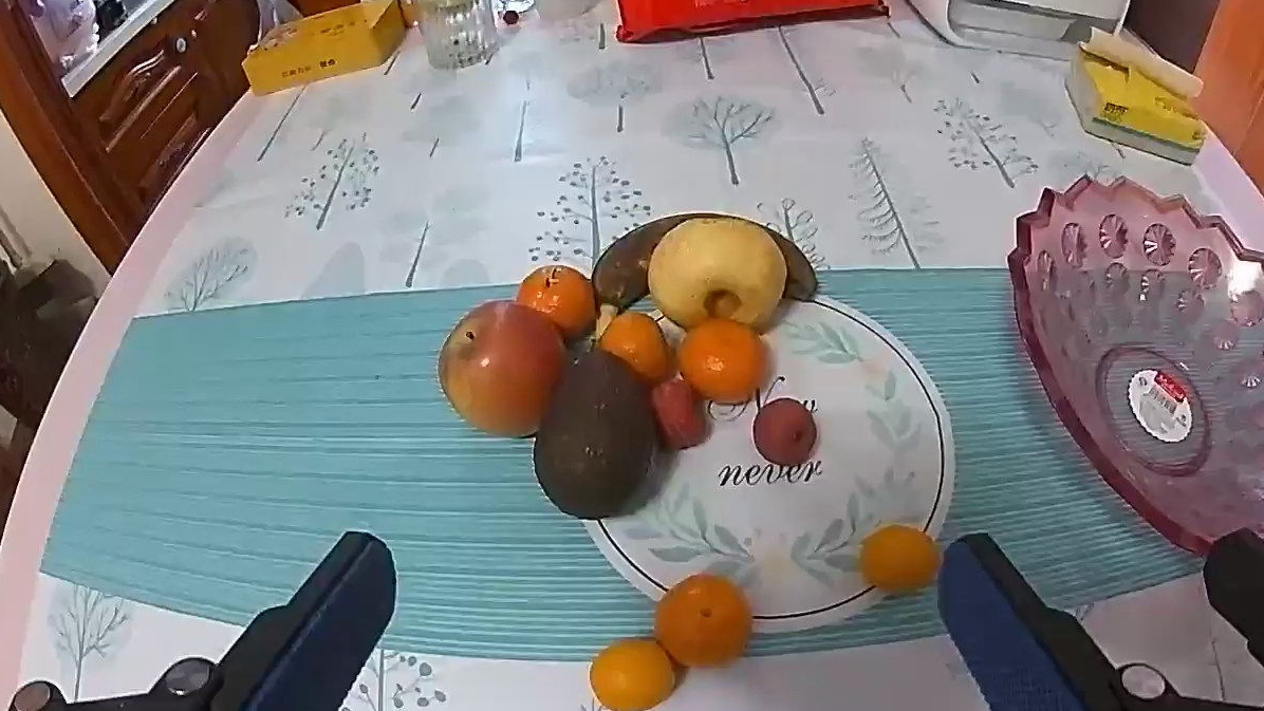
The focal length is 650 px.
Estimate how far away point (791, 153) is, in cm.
46.9
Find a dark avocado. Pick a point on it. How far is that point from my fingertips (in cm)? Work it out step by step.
Where the fingertips would meet: pixel (657, 525), depth ≈ 13.1 cm
Dark avocado: pixel (595, 443), depth ≈ 27.9 cm
Ahead = object depth − fingertip depth = 27.9 − 13.1 = 14.8 cm
Right of the fingertips ≈ -2.7 cm
Down from the fingertips ≈ 0.3 cm
Total distance = √(ahead² + right² + down²) = √(14.8² + (-2.7)² + 0.3²) = 15.0 cm
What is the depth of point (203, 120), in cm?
130.2
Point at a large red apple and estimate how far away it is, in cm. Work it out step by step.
Pixel: (501, 357)
Edges: (473, 425), (525, 307)
Apparent size = √((525 − 473)² + (425 − 307)²) = 129 px
Real size ≈ 6.4 cm
Distance from the camera = focal length × real size / apparent size = 650 × 6.4 / 129 = 32.2 cm
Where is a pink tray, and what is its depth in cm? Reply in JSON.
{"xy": [1188, 371], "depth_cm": 32.8}
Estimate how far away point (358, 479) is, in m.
0.32
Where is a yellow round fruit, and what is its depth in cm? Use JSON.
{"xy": [630, 676], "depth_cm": 23.7}
